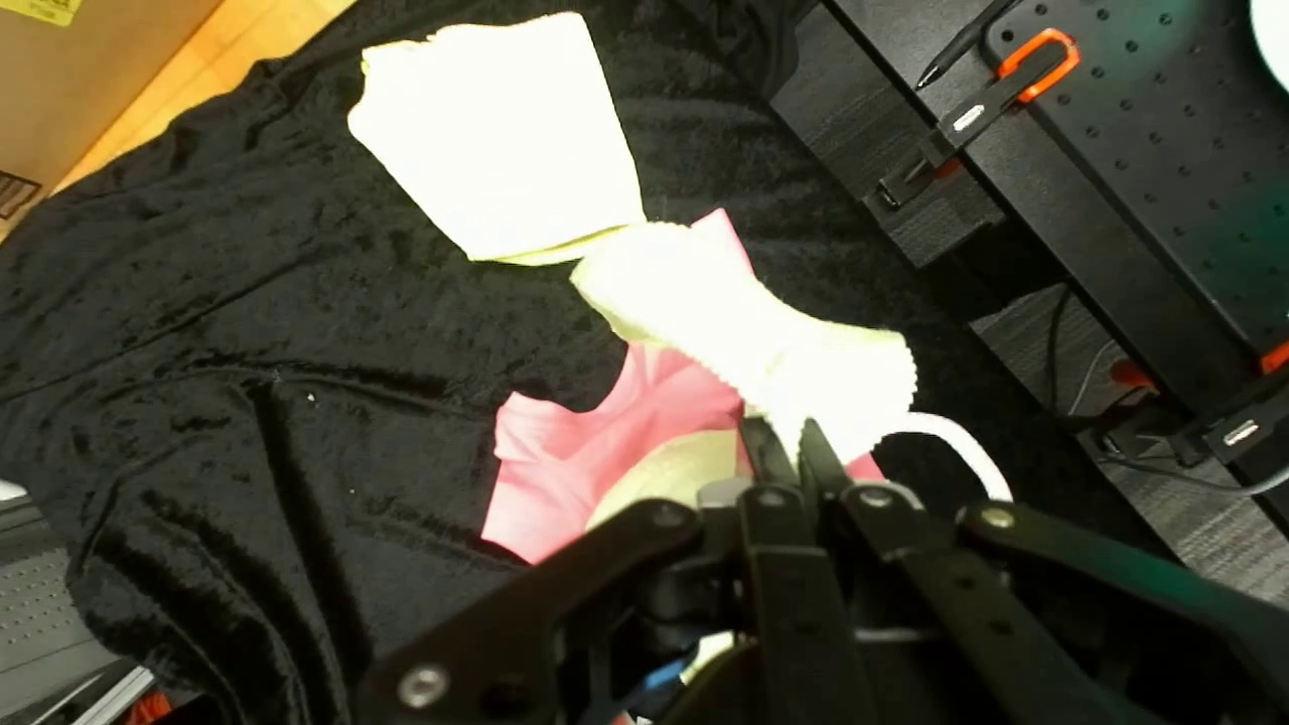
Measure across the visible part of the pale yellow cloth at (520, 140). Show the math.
Physical size ≈ 16.5 cm
Edges: (392, 174), (616, 115)
Size in the image = √((616 − 392)² + (174 − 115)²) = 232 px
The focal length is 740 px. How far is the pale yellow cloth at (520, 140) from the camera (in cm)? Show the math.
Distance from the camera = focal length × physical size ÷ size in the image = 740 × 16.5 ÷ 232 = 52.6 cm
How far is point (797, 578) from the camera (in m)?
0.10
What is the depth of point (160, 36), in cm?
54.2
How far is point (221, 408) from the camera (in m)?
0.55
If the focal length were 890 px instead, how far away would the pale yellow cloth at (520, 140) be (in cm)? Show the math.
Distance from the camera = focal length × physical size ÷ size in the image = 890 × 16.5 ÷ 232 = 63.3 cm
